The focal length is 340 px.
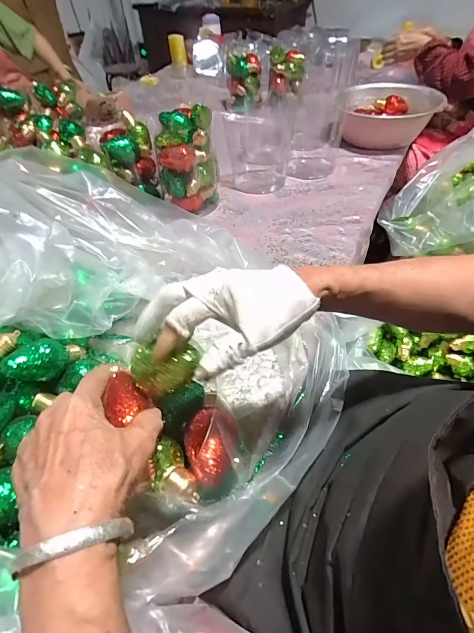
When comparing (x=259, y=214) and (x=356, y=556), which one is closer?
(x=356, y=556)

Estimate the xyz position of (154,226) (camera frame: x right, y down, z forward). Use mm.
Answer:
(-129, -141, 533)

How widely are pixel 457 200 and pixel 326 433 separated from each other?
0.639 m

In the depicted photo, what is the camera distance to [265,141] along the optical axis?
0.984 m

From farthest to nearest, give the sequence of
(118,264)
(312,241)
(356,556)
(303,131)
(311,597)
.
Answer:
(303,131) → (312,241) → (118,264) → (311,597) → (356,556)

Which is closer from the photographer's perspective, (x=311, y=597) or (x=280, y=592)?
(x=311, y=597)

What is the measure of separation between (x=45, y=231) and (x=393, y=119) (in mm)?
816

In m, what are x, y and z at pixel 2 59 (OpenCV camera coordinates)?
(-0.957, -1.048, 1.389)

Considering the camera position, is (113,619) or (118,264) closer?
(113,619)

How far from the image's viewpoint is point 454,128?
108.7cm

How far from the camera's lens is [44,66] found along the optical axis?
148.1 cm

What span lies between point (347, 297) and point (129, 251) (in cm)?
39.7

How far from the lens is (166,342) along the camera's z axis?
0.257 meters

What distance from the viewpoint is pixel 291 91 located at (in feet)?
3.674

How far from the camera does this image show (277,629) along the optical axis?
10.66 inches

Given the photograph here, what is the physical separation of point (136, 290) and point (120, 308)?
0.036m

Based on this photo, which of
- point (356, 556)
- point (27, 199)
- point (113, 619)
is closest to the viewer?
point (113, 619)

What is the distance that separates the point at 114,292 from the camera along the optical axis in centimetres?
51.0

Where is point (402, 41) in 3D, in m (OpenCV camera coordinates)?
(0.512, -0.846, 1.050)

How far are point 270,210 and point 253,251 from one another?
0.163m

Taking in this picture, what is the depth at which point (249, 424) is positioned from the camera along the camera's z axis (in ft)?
1.375

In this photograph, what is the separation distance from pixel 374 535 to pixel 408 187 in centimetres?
92.6

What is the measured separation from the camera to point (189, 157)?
0.675 meters
